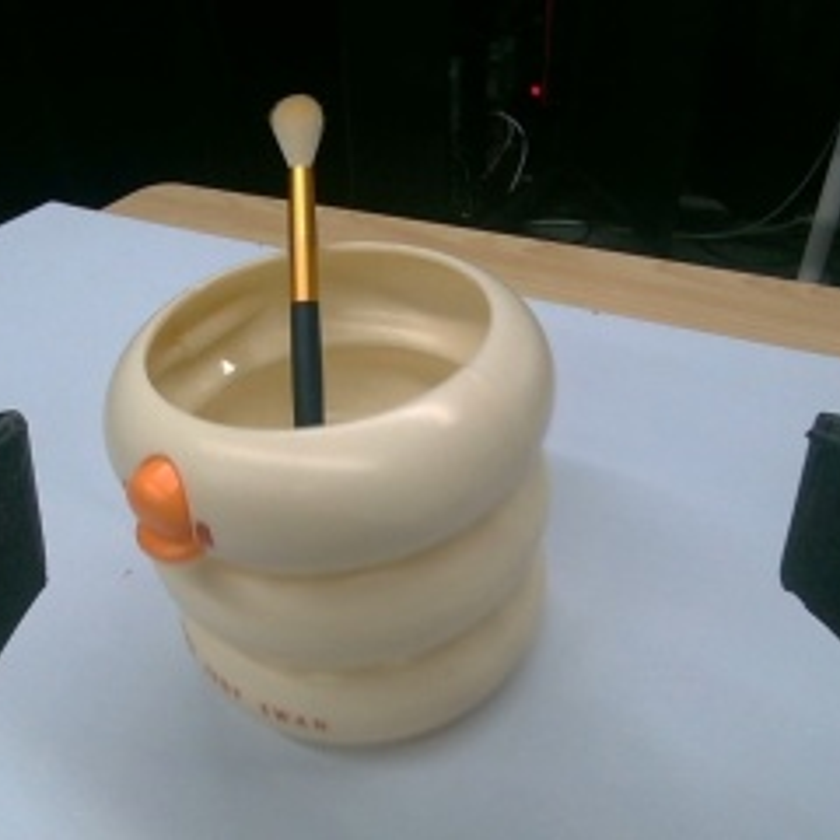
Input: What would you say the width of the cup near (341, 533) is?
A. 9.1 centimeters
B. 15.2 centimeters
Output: A
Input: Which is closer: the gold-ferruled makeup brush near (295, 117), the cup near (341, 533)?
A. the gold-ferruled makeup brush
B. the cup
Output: B
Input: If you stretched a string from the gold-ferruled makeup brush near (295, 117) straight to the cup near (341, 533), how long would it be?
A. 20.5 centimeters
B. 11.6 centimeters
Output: B
